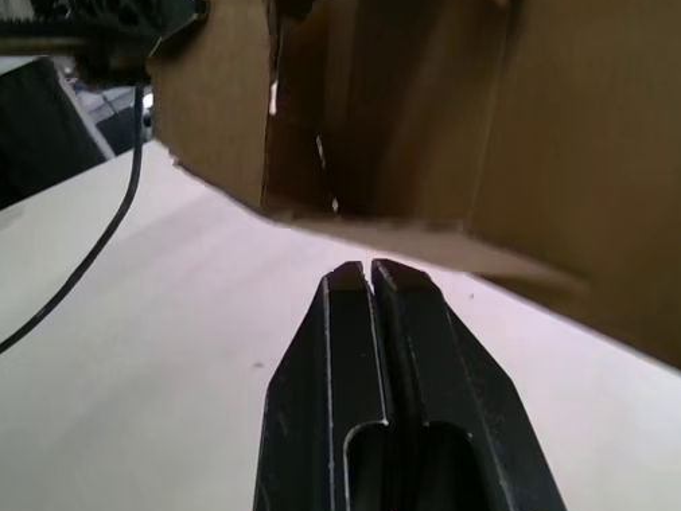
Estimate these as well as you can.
Nearer to camera: pixel 401,483, or pixel 240,362?
Answer:
pixel 401,483
Which of the two, pixel 643,296 or pixel 112,22, is further from the camera?
Answer:
pixel 112,22
Looking at this photo, what's the depth of pixel 625,316?
Answer:
9.1 cm
What depth would a depth sensor at the camera report for pixel 452,342?
Answer:
7.1 cm
